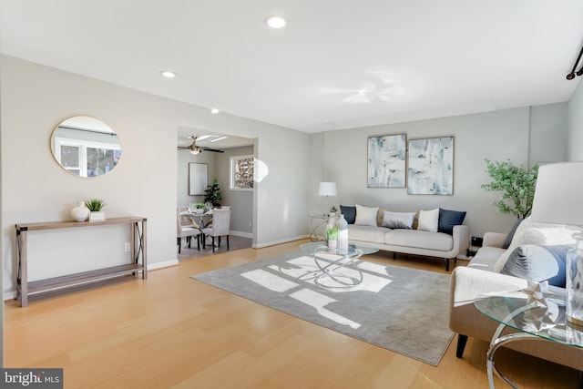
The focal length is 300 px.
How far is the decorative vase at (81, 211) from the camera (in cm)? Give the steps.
Endpoints: (80, 201), (80, 222)
Physical span ~ 23.2 cm
Apparent span = 222 - 201 = 21 px
Depth = focal length * physical span / apparent span = 300 * 23.2 / 21 = 331.4 cm
